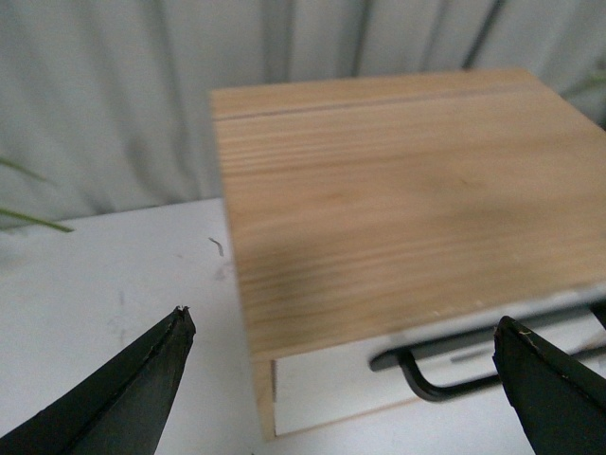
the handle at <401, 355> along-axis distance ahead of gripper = 9.0 cm
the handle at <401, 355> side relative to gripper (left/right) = right
